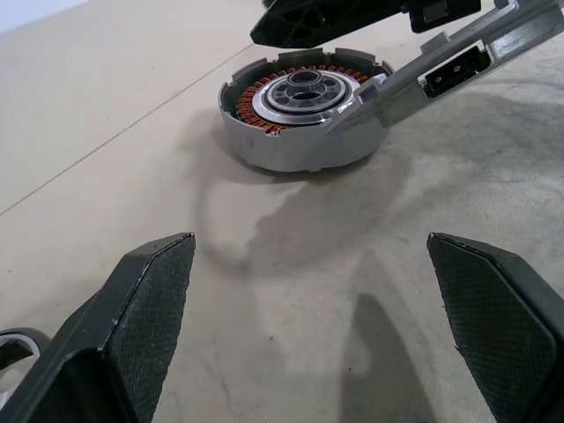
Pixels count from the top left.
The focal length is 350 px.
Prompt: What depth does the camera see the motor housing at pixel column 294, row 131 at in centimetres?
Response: 16.1 cm

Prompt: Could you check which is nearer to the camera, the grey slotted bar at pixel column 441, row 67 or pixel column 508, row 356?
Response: Pixel column 508, row 356

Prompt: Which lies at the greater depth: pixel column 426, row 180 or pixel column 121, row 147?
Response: Pixel column 121, row 147

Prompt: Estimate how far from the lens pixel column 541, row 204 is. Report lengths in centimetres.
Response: 15.0 cm

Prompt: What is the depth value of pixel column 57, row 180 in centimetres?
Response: 20.4 cm

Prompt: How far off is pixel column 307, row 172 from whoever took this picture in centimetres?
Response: 18.4 cm

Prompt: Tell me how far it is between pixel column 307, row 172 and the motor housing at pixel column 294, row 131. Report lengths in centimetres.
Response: 2.9 cm

